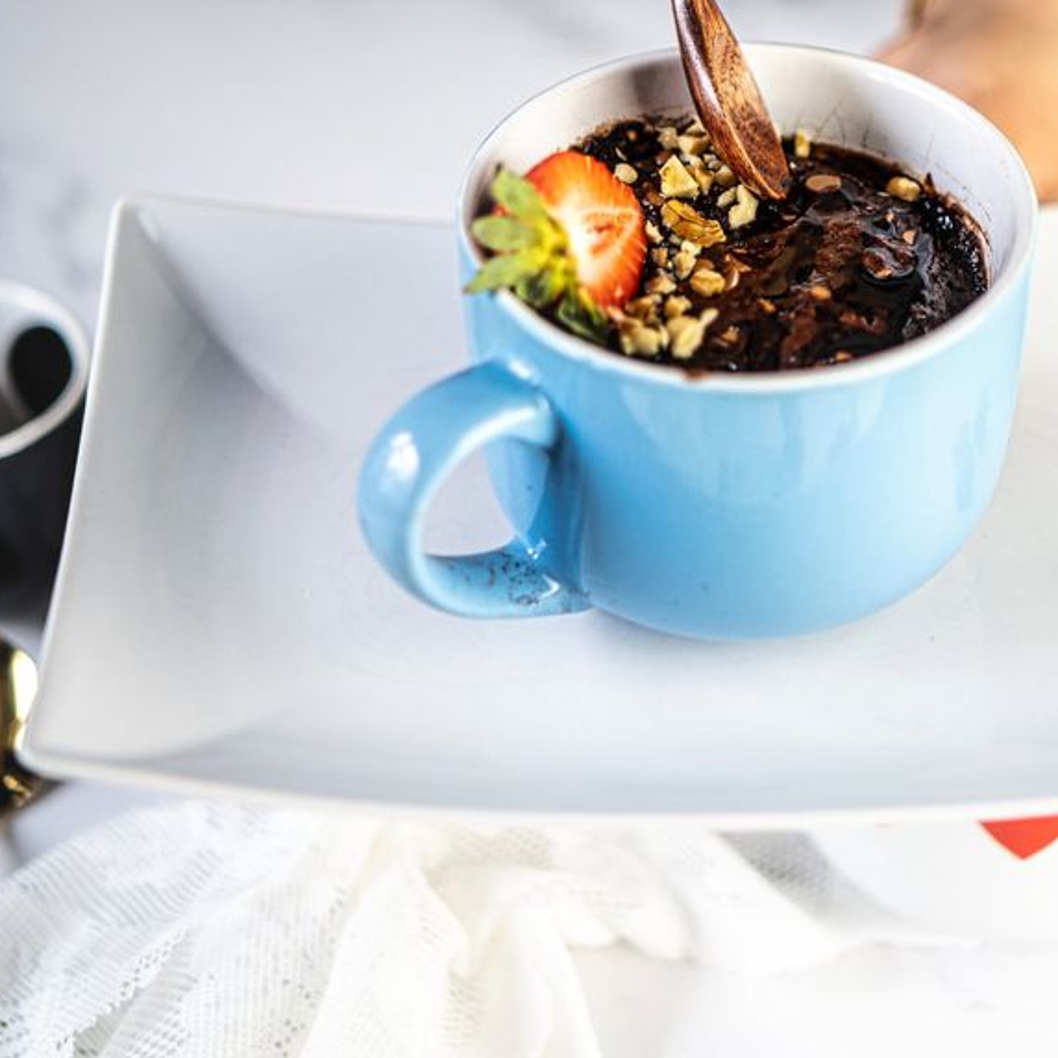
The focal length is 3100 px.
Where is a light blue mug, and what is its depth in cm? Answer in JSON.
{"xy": [720, 444], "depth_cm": 56.1}
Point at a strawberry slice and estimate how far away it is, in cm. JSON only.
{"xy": [594, 222], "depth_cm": 59.4}
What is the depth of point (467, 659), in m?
0.604
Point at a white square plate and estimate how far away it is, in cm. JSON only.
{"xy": [650, 718], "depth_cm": 58.8}
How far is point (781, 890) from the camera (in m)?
0.656
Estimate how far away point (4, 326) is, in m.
0.743
